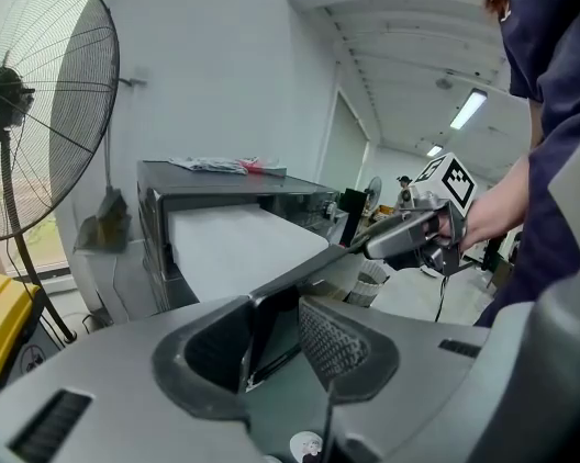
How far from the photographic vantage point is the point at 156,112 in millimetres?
535

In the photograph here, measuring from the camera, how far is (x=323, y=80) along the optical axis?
1.490 metres

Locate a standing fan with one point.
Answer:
[6,90]

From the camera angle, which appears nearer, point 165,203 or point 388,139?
point 165,203

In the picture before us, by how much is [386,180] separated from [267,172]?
5.613 meters

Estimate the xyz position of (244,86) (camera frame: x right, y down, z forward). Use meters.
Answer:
(-0.289, -0.982, 0.844)

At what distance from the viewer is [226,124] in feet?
2.926

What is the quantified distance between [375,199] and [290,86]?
3301mm

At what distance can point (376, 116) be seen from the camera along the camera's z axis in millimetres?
3385

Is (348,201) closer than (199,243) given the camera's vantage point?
No

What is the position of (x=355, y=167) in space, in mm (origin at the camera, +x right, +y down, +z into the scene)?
(1715, -1626, 3975)

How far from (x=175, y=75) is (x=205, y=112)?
27.5 centimetres

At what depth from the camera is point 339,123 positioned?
235.7cm

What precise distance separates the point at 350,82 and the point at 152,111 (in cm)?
287.0

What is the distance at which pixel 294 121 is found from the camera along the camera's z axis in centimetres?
140.4

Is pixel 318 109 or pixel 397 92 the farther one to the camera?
pixel 397 92

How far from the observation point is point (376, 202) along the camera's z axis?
3850 mm

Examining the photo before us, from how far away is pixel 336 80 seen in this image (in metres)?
1.669
